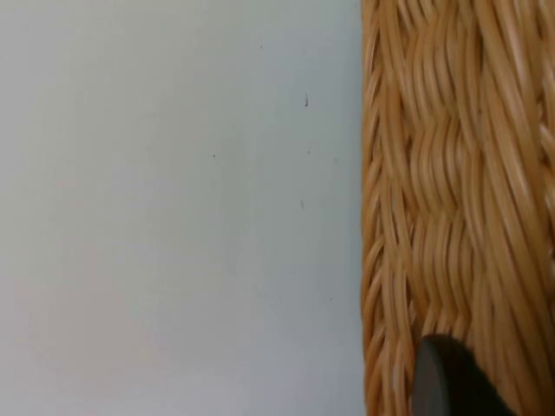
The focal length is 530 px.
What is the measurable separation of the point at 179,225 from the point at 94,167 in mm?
47

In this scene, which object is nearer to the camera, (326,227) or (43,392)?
(43,392)

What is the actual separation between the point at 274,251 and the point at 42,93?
132 millimetres

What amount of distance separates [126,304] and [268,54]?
153 millimetres

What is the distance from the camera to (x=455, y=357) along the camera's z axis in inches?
4.06

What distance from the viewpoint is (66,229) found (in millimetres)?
229

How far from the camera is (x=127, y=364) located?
0.787 feet

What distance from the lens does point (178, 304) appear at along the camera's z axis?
0.255 meters

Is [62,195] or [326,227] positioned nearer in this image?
[62,195]

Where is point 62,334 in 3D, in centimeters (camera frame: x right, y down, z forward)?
(-9.2, 5.0, 22.6)

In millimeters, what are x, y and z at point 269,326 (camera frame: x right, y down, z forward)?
(-6, 56, 275)

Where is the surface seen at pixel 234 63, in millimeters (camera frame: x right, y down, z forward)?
(-24, -81, 281)

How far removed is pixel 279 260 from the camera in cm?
28.1

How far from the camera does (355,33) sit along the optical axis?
1.031ft

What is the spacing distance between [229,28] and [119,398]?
19.1 centimetres

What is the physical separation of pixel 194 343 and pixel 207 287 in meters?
0.028

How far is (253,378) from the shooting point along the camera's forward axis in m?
0.271

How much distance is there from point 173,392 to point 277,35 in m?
0.195

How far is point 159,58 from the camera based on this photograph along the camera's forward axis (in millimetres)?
260

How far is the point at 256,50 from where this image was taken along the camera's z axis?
0.949ft
